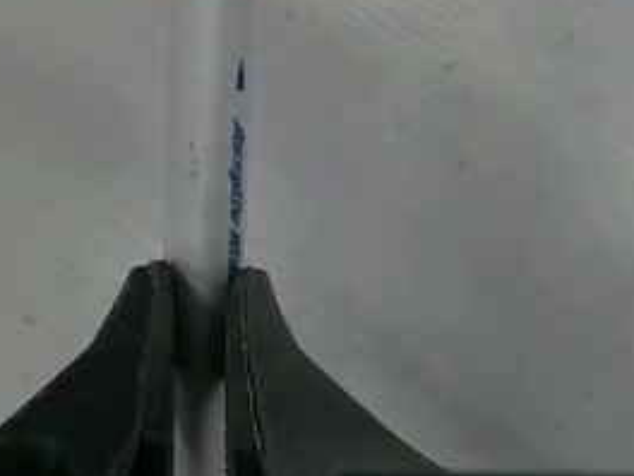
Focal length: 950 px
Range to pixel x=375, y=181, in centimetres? Depth: 23.4 cm.
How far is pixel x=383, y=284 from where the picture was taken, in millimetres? Somewhere near 233 mm.
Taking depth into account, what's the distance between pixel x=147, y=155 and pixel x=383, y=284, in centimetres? ~7.2 cm
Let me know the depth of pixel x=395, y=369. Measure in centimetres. Roughly 23.1 cm from the viewpoint.
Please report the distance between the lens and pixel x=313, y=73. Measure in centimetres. The camera is 23.9 cm from pixel x=313, y=73.
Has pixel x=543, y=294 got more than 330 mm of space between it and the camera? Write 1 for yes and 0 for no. 0
